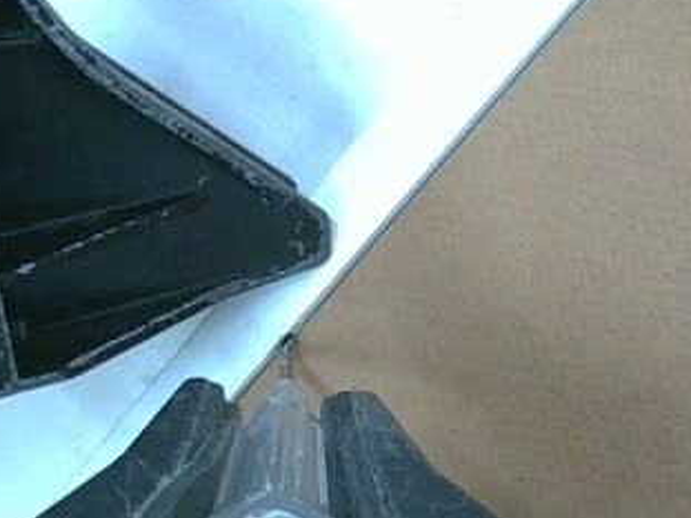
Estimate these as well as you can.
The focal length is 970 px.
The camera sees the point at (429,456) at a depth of 216 millimeters.
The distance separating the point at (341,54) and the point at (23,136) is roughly 103 millimeters.
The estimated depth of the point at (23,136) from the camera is 166 millimeters.
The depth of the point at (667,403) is 204 millimeters.
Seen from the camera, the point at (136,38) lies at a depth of 262 millimeters.
